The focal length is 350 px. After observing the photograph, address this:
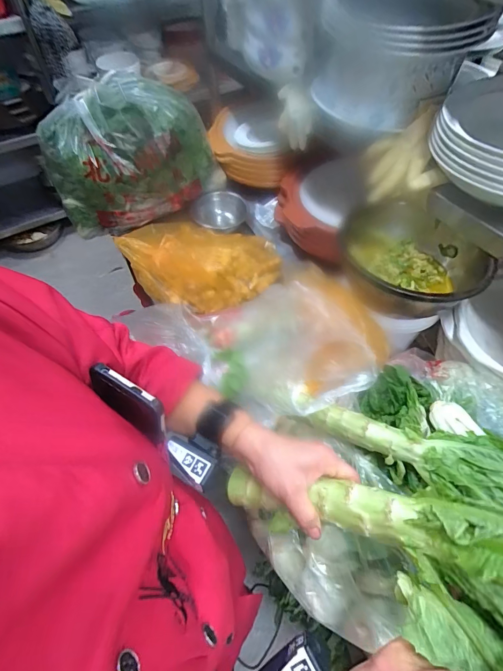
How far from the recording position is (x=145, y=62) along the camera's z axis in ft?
5.93

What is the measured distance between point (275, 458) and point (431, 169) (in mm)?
610

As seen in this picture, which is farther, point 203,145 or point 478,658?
point 203,145

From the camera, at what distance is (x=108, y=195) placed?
35.84 inches

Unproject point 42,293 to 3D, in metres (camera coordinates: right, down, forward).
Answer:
(-0.172, -0.035, 0.289)

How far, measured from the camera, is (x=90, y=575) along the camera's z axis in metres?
0.18

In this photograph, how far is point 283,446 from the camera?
1.236ft

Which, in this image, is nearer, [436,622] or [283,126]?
[436,622]

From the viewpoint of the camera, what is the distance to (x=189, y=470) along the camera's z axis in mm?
375

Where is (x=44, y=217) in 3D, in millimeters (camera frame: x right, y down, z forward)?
(-1231, -700, 2079)

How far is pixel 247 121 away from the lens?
43.36 inches

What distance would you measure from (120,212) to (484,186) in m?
0.85

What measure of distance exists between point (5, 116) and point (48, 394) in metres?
2.06

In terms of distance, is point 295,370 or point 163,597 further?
point 295,370

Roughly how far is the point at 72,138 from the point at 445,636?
1.11 meters

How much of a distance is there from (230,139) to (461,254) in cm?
83.6

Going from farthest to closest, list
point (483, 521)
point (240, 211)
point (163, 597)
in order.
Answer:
point (240, 211)
point (483, 521)
point (163, 597)

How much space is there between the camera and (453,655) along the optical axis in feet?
0.84

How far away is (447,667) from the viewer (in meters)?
0.26

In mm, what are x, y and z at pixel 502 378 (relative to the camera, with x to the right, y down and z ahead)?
(442, 76, 615)

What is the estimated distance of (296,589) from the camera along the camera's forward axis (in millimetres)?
505

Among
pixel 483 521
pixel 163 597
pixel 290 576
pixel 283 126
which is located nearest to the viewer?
pixel 163 597

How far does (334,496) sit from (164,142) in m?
0.86
